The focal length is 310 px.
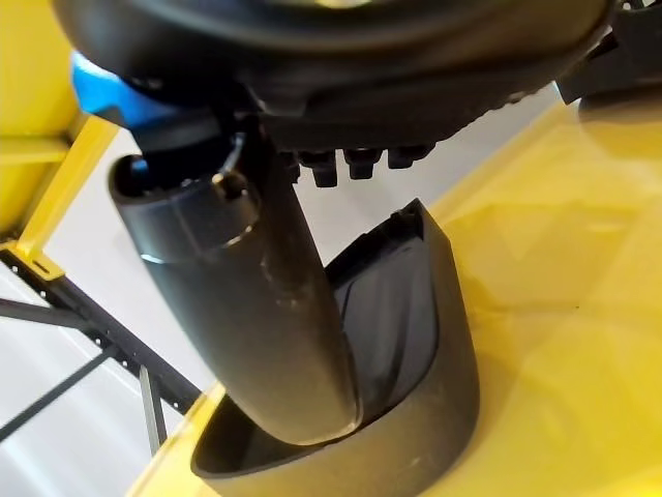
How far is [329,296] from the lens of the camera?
6.4 centimetres

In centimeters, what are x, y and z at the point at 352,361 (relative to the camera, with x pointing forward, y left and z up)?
(7.1, -0.5, -2.4)

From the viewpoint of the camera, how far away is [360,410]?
7.4 centimetres

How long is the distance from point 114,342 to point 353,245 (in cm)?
52.5

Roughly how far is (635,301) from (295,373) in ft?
0.405

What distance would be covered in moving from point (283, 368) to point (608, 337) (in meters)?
0.114

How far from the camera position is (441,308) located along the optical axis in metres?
0.110

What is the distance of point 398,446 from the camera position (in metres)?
0.082

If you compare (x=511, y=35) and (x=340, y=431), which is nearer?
(x=511, y=35)

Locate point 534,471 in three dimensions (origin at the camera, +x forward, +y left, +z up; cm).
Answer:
(9.0, -6.1, -6.4)

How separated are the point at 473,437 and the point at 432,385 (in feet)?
0.130

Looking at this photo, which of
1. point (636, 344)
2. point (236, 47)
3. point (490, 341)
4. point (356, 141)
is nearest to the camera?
point (236, 47)

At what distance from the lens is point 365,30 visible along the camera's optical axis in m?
0.043

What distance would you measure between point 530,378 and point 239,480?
114 millimetres

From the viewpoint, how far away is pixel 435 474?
89 millimetres

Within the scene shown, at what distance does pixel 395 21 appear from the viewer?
4.5 cm

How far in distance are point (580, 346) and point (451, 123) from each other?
100 mm

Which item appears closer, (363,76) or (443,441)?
(363,76)

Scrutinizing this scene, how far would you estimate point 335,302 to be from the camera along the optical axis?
6.8 cm

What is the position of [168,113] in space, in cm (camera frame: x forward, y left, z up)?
(4.8, 2.5, 2.2)

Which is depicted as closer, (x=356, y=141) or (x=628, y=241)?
(x=356, y=141)

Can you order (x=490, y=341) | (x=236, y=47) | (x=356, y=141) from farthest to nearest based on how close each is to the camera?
(x=490, y=341)
(x=356, y=141)
(x=236, y=47)

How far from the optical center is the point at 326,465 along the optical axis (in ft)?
0.271
